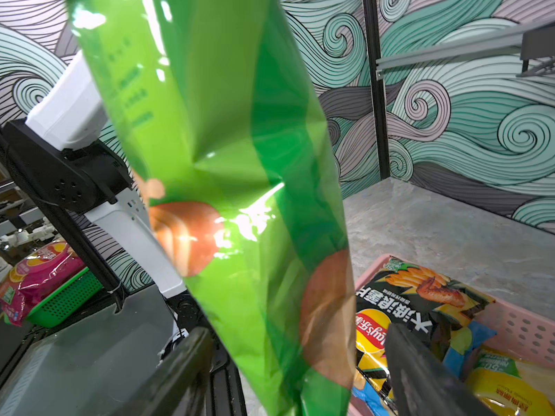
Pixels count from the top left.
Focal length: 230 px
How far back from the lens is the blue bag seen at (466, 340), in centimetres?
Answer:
It's roughly 31.6 centimetres from the lens.
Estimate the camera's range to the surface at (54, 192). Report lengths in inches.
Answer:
I'd estimate 13.8 inches.
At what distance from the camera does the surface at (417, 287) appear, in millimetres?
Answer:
Somewhere near 331 millimetres.
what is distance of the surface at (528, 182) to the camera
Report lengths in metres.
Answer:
Somewhere near 0.510 metres.
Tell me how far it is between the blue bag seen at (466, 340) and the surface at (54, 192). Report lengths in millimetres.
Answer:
I get 615 millimetres.
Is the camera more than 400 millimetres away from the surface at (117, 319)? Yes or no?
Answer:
yes
